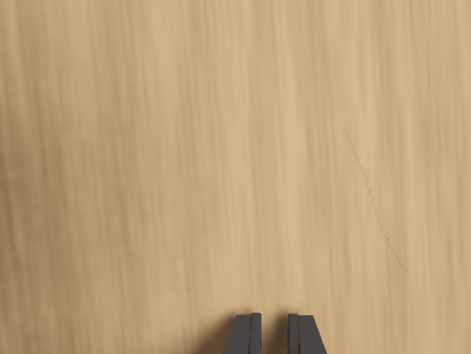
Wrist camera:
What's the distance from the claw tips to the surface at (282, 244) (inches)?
About 0.8 in.
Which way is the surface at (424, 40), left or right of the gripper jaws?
Right.
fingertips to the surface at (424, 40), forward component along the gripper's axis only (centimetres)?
About 2.8 cm.
